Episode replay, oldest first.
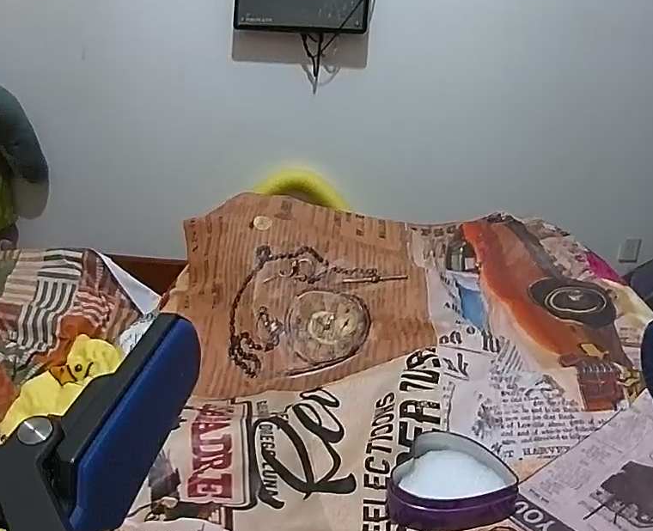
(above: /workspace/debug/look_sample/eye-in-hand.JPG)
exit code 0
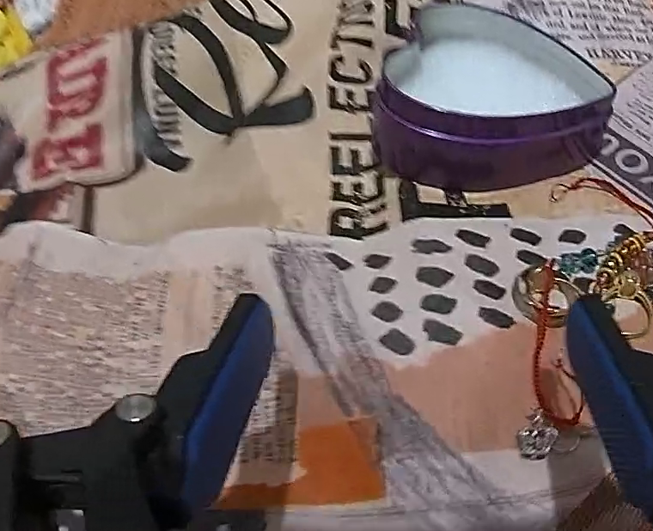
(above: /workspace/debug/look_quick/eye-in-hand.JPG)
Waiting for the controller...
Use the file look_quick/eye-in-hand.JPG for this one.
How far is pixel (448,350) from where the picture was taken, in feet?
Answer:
I'd say 0.5 feet.
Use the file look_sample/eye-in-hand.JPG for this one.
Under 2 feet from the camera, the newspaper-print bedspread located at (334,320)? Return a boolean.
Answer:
false
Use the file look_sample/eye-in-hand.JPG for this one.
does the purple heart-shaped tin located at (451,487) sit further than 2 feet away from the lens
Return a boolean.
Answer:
false
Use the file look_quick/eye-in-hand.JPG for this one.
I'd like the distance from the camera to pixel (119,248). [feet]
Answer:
Pixel (119,248) sits about 0.6 feet away.
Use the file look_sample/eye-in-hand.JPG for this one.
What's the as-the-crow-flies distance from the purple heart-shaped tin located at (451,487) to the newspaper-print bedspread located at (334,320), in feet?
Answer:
Looks like 1.4 feet.
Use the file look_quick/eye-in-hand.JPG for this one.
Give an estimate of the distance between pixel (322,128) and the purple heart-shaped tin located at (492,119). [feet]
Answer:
~0.3 feet
